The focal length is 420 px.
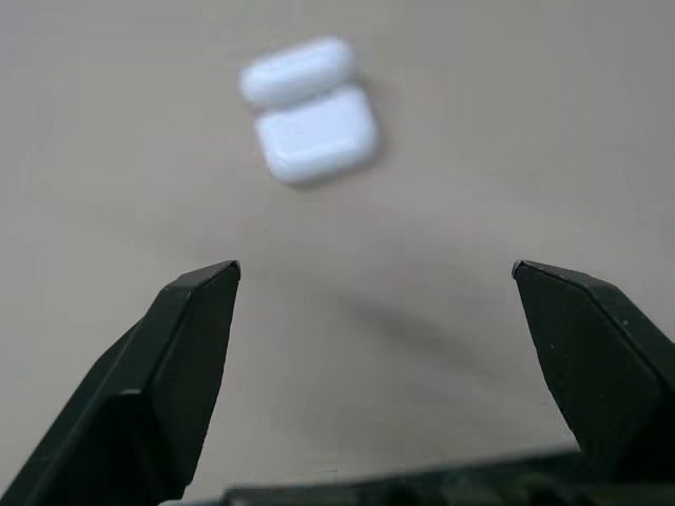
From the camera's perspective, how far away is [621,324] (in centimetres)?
6.7

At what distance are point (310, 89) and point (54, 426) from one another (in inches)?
5.94

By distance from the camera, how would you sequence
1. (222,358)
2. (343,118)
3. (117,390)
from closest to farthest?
(117,390) < (222,358) < (343,118)

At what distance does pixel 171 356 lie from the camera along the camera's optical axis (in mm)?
63

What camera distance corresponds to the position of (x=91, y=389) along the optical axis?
0.059 meters

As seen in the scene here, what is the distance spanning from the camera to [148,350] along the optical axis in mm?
62

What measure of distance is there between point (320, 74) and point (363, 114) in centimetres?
2.4

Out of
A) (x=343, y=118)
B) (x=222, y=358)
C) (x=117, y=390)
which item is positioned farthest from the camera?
(x=343, y=118)

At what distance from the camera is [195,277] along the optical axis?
85mm

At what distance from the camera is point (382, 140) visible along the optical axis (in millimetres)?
183

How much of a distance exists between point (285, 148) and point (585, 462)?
0.145m

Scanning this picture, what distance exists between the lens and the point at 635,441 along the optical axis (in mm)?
62

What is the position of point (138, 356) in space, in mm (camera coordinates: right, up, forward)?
(-30, -15, 62)

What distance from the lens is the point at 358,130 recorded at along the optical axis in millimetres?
170

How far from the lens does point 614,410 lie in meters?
0.067

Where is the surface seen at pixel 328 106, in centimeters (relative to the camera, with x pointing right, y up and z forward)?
(-0.3, 6.2, 17.3)

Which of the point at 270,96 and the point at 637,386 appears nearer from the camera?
the point at 637,386

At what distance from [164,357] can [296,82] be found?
13.9 cm

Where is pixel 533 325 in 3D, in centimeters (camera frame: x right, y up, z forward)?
(4.5, -1.6, 9.4)

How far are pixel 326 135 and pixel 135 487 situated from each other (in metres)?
0.141

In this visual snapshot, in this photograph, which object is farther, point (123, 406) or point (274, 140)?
point (274, 140)
